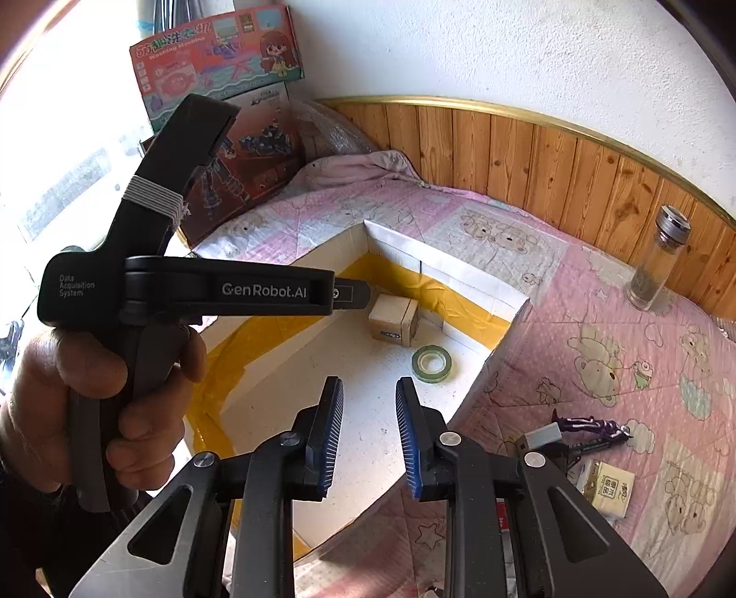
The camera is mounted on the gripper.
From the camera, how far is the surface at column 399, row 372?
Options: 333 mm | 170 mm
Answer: 333 mm
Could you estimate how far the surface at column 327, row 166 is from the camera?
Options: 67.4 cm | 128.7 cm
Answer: 67.4 cm
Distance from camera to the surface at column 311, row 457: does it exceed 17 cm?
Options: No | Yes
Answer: No
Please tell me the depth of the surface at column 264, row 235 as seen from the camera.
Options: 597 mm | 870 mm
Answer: 597 mm
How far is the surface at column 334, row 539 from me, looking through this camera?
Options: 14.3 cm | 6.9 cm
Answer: 14.3 cm
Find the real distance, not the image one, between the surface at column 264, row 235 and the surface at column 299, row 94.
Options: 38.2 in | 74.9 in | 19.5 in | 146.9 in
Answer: 19.5 in
